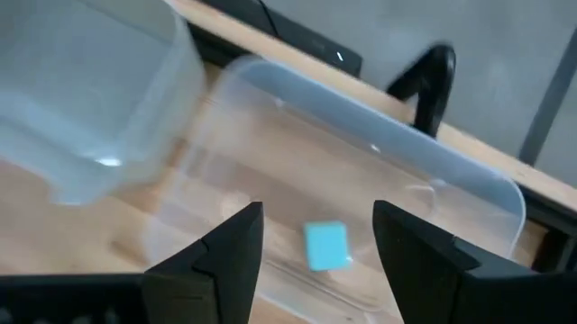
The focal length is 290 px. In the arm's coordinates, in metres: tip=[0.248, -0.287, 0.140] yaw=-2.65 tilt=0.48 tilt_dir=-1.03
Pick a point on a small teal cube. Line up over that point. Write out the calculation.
Small teal cube: pixel (325, 233)
Spot straight below the gripper: (310, 203)
Gap right in the picture ≈ 0.009 m
Gap up in the picture ≈ -0.021 m
Picture right, in the arm's axes = (cos(yaw), sin(yaw)) = (cos(-2.65), sin(-2.65)) = (-0.882, -0.472)
Picture up, in the arm's axes = (-sin(yaw), cos(yaw)) = (0.472, -0.882)
Move = gap right × picture right + gap up × picture up = 0.009 × (-0.882, -0.472) + (-0.021) × (0.472, -0.882) = (-0.018, 0.014) m
New position = tip + move = (0.248, -0.287) + (-0.018, 0.014) = (0.230, -0.273) m
Length of the move = √((-0.018)² + 0.014²) = 0.023 m
Lined up to begin with (within 0.02 m)? 0.023 ≥ 0.02, so no
